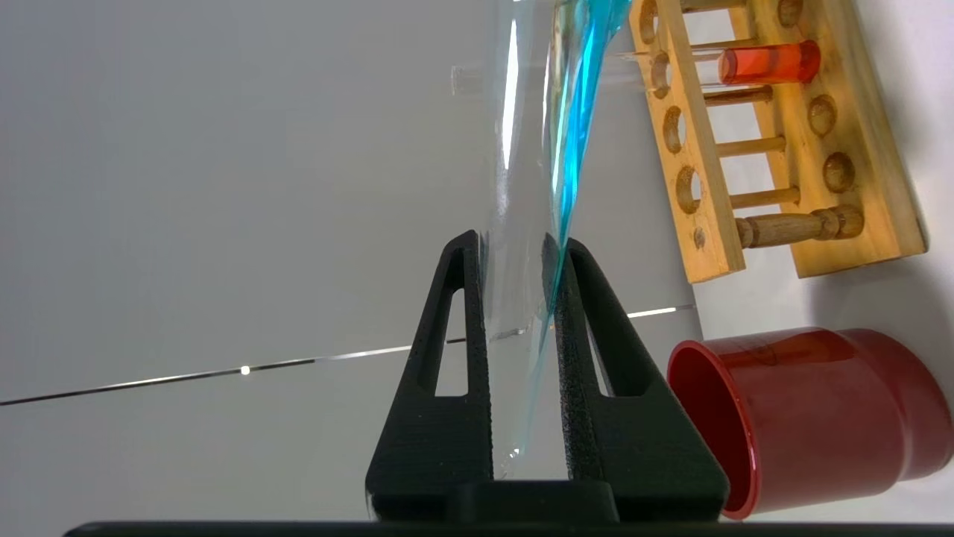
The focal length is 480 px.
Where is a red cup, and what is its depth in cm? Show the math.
Pixel: (809, 418)
Edge pixels: (797, 328), (829, 501)
Span in pixels = √((829 − 797)² + (501 − 328)²) = 176 px
Real span ≈ 7.6 cm
Depth = focal length × real span / span in pixels = 480 × 7.6 / 176 = 20.7 cm
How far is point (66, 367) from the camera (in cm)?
42.7
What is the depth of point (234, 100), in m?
0.460
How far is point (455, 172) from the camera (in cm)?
44.5
